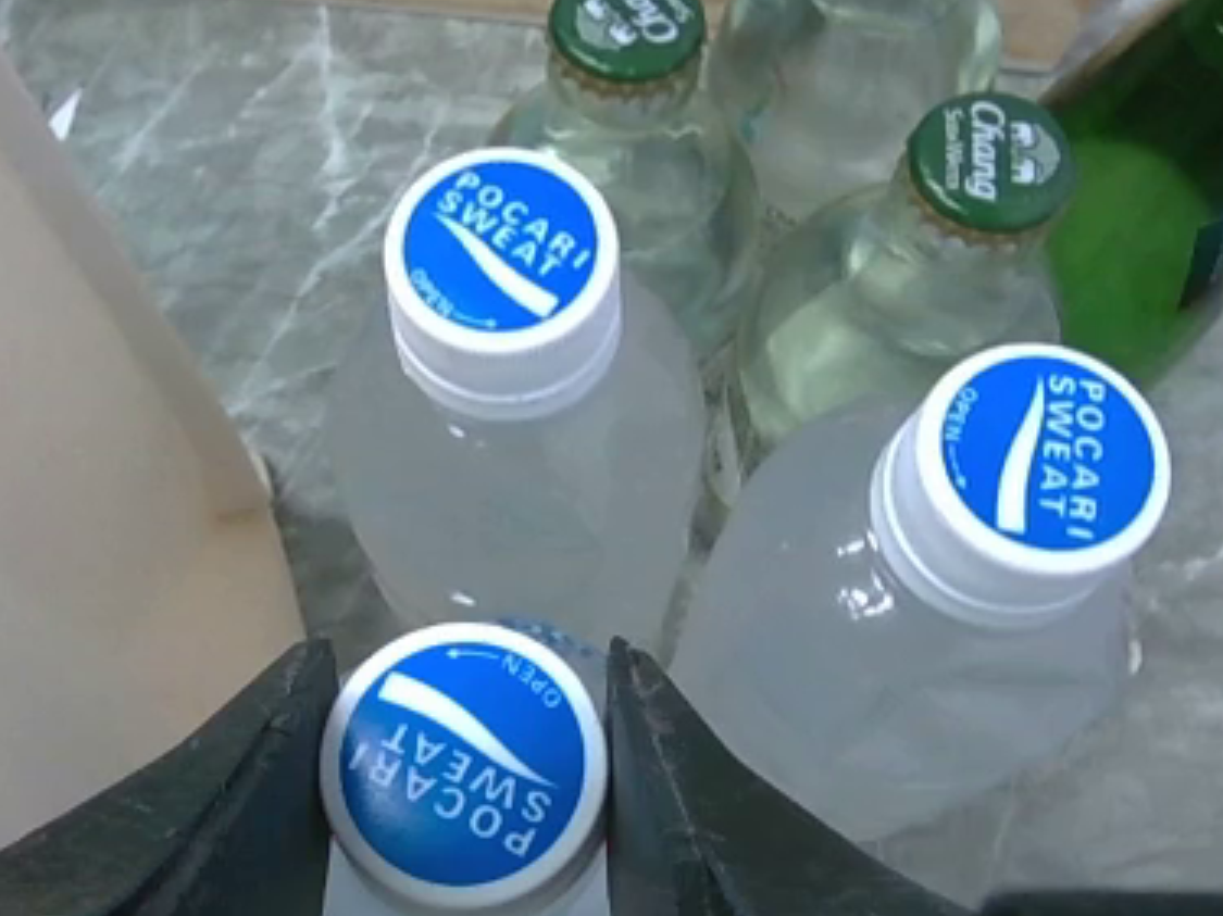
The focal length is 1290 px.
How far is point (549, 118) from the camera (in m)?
0.233
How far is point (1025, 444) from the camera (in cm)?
14.7
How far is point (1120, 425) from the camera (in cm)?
14.8
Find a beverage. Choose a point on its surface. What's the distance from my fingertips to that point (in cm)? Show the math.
Where the fingertips would meet: at (468, 679), depth ~ 14.9 cm
Beverage: at (905, 624), depth ~ 17.2 cm
Forward = object depth - fingertip depth = 17.2 - 14.9 = 2.3 cm
Right of the fingertips ~ 5.8 cm
Down from the fingertips ~ -0.5 cm
Total distance = sqrt(forward**2 + right**2 + down**2) = sqrt(2.3**2 + 5.8**2 + (-0.5)**2) = 6.3 cm
